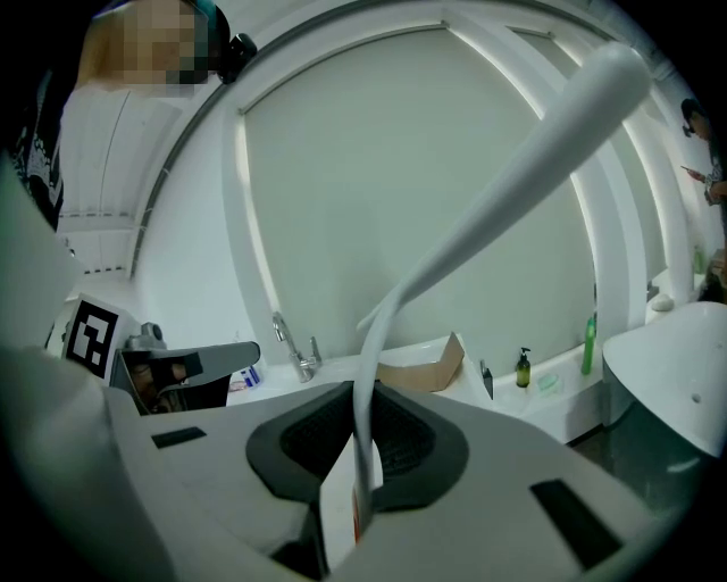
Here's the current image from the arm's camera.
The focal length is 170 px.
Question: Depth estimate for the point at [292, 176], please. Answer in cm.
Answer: 70.5 centimeters

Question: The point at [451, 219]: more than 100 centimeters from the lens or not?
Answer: no

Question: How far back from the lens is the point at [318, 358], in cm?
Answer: 54.5 centimeters

